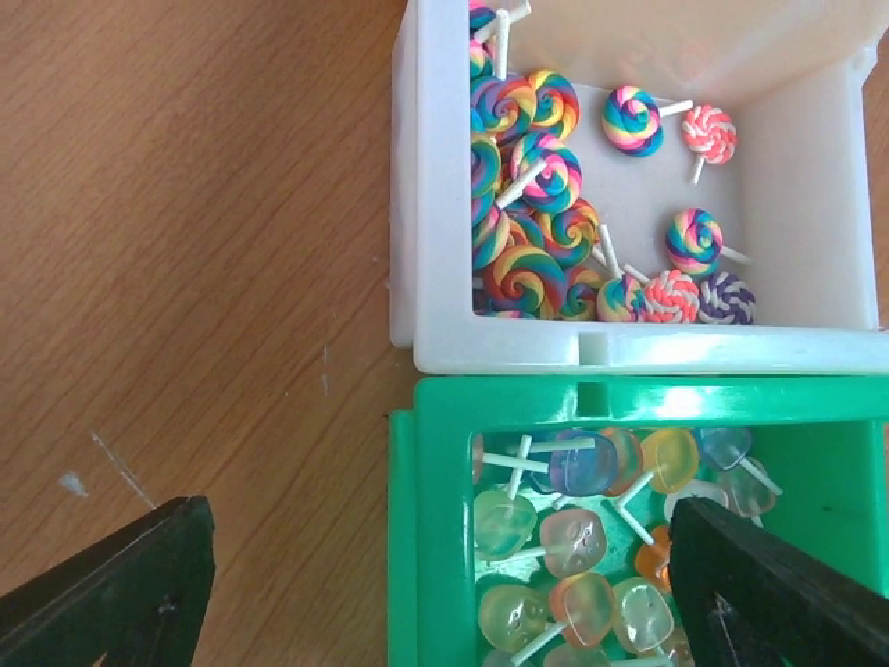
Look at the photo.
- Are the robot's fingers to the right of the white bin at (785,66)?
1: No
2: Yes
- 1
- In this photo, is the green plastic bin at (831,450) on the right or the left side of the gripper?
1: right
2: left
- 1
- Moving forward 3 cm, would the gripper's fingertips stop short of the green plastic bin at (831,450)?
1: No
2: Yes
- 2
- To reach the white bin at (785,66), which vertical direction in the picture must the green plastic bin at (831,450) travel?
1: up
2: down
- 1
